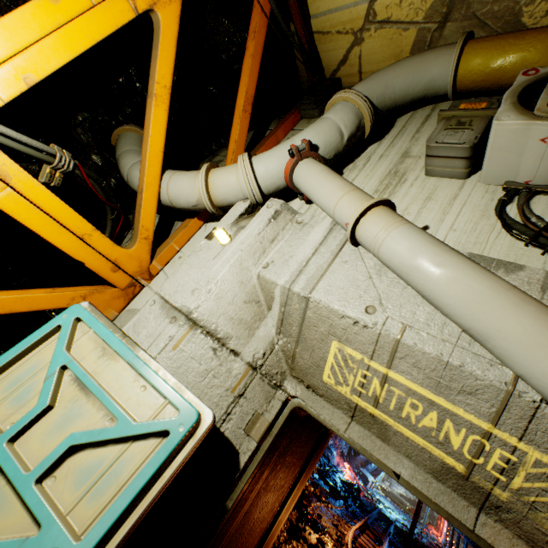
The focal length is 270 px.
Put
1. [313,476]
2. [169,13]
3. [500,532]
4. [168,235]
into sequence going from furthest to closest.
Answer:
[313,476] → [168,235] → [169,13] → [500,532]

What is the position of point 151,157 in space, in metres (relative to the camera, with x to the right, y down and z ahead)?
(-1.46, -1.38, 3.26)

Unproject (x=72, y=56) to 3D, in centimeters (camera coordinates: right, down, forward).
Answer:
(-184, -198, 249)

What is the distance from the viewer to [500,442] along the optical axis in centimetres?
154

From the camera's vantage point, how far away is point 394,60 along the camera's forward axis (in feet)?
13.4

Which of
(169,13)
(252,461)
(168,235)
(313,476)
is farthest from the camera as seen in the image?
(313,476)

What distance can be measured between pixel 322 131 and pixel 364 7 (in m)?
2.32

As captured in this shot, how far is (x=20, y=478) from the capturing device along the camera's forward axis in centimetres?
165

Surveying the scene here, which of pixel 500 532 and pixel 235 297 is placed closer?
pixel 500 532

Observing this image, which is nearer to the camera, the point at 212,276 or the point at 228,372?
the point at 228,372

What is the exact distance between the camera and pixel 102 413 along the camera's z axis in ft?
6.36

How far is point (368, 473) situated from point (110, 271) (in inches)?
1063

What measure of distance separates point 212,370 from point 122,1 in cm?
359

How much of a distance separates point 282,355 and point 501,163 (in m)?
2.62

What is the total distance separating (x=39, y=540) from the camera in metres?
1.49

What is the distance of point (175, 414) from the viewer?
6.44 feet

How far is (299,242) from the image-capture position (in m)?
2.73

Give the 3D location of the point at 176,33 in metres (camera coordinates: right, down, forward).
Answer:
(-1.08, -2.67, 3.04)

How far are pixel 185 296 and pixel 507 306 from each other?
2.44m

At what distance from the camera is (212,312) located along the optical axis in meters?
2.59

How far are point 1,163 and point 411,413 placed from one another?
3.85m

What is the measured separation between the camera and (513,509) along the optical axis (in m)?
1.53

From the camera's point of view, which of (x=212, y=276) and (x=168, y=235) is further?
(x=168, y=235)
